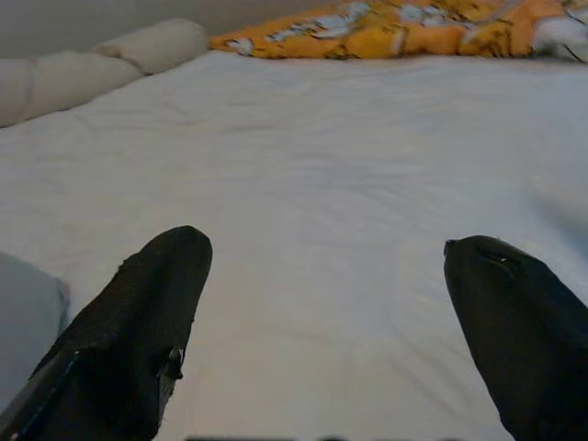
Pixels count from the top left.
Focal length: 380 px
What depth does the camera see the spot at pixel (48,139) at? Report lengths in cm. Answer in a sentence. The spot at pixel (48,139) has a depth from the camera of 79.2 centimeters.
I need the actual distance from the spot at pixel (390,262) to the spot at pixel (173,207), not the on-screen one. Report lengths in cm. Answer in a sentence. The spot at pixel (390,262) and the spot at pixel (173,207) sit about 29.1 centimeters from each other.
What distance separates the spot at pixel (173,207) from the camera? Report lengths in cm. Answer in a sentence. The camera is separated from the spot at pixel (173,207) by 49.3 centimeters.
i need the depth for the spot at pixel (550,165)
Report lengths in cm. Answer in a sentence. Looking through the camera, the spot at pixel (550,165) is about 43.8 centimeters away.
Which is further into the scene, the spot at pixel (299,420) or the spot at pixel (390,262)? Answer in a sentence. Of the two, the spot at pixel (299,420) and the spot at pixel (390,262), the farther is the spot at pixel (390,262).
Need depth of the spot at pixel (378,301) from the camera. Report lengths in cm. Answer in a sentence. The picture puts the spot at pixel (378,301) at a depth of 32.5 centimeters.
What's the depth of the spot at pixel (501,296) in this frame? Report lengths in cm. Answer in a sentence. Measured from the camera, the spot at pixel (501,296) is 7.6 centimeters away.
